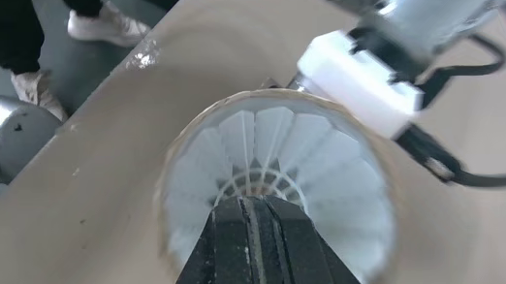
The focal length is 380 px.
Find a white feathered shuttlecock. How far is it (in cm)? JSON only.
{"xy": [287, 144], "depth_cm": 13.3}
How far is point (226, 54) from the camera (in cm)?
30.1
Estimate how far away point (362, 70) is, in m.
0.148
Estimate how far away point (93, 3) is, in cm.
109.7
